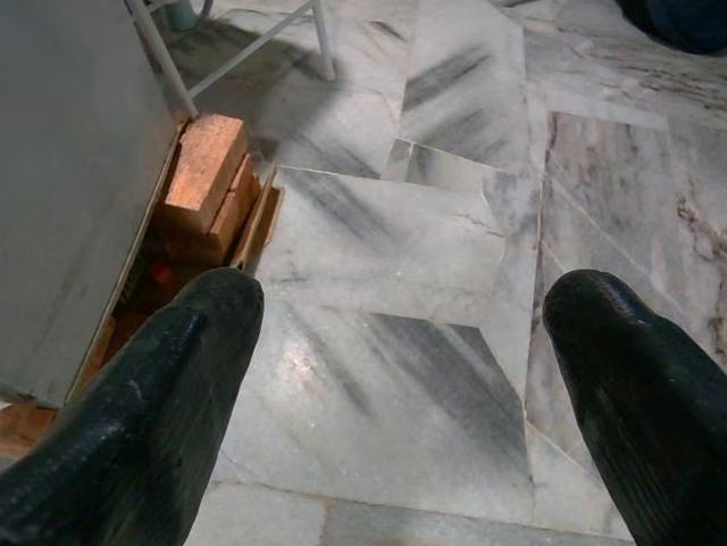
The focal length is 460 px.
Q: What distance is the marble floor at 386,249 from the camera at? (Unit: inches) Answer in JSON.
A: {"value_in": 35.3}
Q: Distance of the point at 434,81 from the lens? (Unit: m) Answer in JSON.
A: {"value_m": 1.149}
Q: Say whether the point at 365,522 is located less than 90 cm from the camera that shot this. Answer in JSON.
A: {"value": true}
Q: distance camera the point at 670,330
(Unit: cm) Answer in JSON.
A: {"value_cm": 7.3}
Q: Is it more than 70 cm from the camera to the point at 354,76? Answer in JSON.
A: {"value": true}
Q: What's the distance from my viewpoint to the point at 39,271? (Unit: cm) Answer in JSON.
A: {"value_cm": 44.3}
